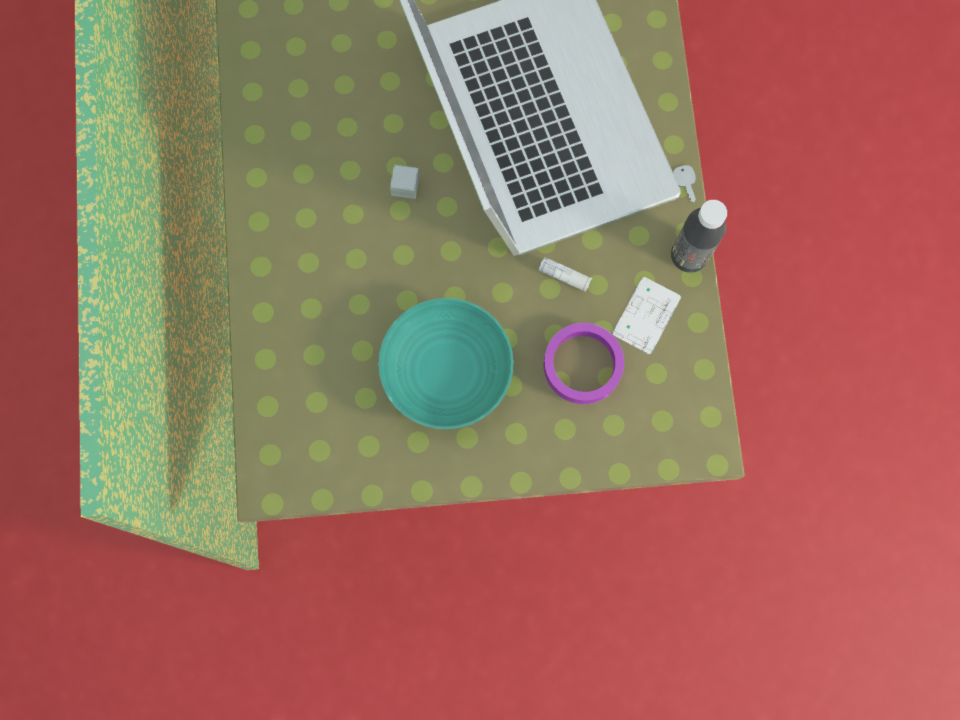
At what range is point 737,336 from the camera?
2.17 metres

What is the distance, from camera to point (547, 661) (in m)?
2.03

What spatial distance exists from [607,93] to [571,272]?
25.0cm

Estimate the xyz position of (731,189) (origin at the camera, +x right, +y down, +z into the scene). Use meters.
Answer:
(0.474, -0.321, 2.233)

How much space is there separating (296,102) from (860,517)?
4.032 feet

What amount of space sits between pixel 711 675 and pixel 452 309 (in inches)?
36.96

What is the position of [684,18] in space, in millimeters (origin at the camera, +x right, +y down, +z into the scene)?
(399, -667, 2314)

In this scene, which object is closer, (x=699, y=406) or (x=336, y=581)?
(x=699, y=406)

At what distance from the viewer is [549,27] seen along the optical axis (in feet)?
5.10

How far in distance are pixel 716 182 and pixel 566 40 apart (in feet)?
2.52

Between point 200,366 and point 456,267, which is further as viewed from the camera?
point 200,366

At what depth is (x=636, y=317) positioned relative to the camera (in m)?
1.48

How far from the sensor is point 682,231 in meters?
1.42

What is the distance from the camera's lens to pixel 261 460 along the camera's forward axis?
1431 mm

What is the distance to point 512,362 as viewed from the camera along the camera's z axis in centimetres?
142.1

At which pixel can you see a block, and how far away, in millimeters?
(404, 181), 1483 millimeters

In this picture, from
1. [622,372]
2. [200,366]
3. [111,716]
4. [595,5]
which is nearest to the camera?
[622,372]

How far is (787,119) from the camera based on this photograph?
2267 mm
